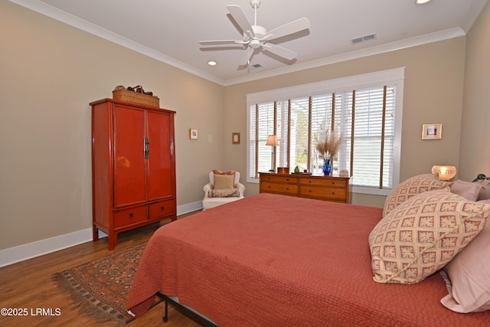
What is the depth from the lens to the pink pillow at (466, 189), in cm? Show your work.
Opposite edges: (450, 185), (479, 193)
True size across the view ≈ 18.6 cm
Size in the image = sqrt((479 - 450)^2 + (193 - 185)^2) = 30 px
Focal length ≈ 220 px
Distance = focal length * true size / size in the image = 220 * 18.6 / 30 = 136.4 cm
